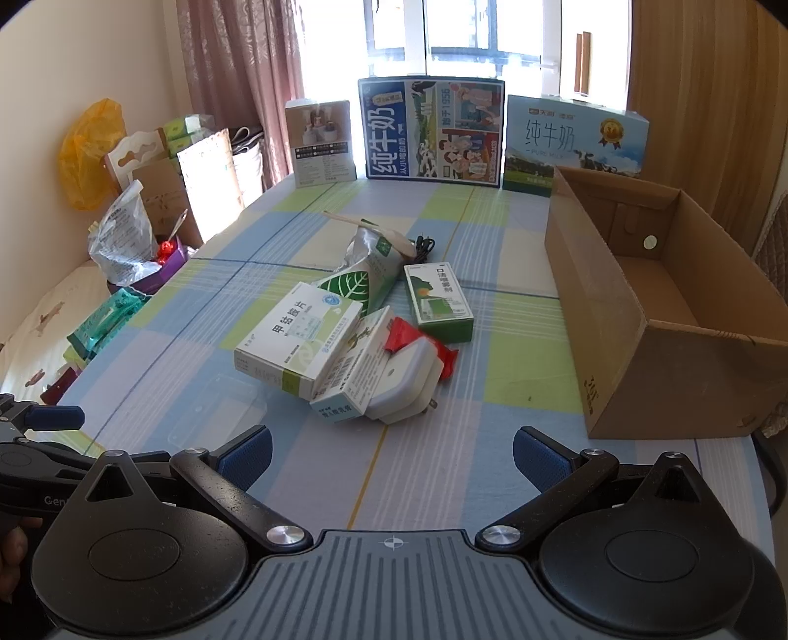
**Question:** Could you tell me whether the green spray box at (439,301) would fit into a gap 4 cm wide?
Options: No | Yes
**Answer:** No

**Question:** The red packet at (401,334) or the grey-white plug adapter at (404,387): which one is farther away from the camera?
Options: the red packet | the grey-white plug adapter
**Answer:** the red packet

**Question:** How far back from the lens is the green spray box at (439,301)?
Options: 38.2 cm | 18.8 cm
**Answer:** 38.2 cm

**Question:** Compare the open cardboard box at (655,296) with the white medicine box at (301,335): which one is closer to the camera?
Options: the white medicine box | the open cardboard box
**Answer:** the white medicine box

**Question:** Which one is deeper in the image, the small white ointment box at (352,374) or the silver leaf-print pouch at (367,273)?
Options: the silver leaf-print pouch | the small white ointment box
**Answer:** the silver leaf-print pouch

